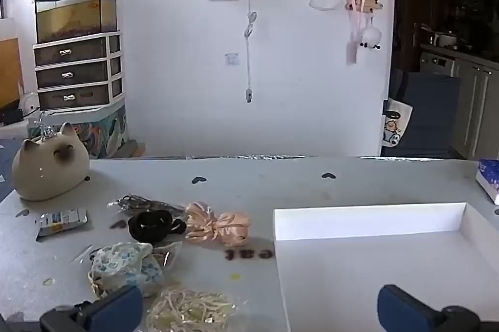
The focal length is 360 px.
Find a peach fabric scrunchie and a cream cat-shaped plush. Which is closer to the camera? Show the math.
Peach fabric scrunchie: at (229, 228), depth ≈ 50.8 cm
Cream cat-shaped plush: at (47, 168), depth ≈ 60.7 cm
Depths: 50.8 < 60.7
Answer: peach fabric scrunchie
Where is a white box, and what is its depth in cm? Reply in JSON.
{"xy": [441, 252], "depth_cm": 48.9}
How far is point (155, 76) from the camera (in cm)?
146.9
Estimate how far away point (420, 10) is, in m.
3.144
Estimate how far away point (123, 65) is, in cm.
142.1
